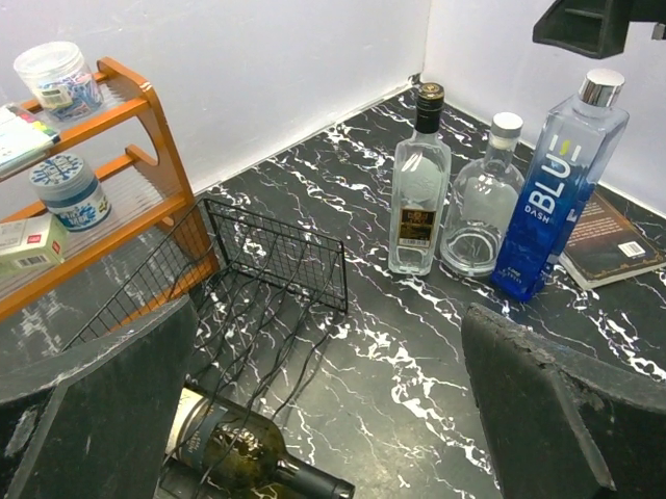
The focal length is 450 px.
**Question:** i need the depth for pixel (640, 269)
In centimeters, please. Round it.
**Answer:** 64 centimeters

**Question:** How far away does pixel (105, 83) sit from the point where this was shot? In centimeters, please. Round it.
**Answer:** 50 centimeters

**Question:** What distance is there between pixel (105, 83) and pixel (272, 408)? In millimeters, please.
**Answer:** 420 millimeters

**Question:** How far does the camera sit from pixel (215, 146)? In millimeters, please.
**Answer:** 806 millimeters

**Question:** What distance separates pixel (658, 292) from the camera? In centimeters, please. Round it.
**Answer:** 62 centimeters

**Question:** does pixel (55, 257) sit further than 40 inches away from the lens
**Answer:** no

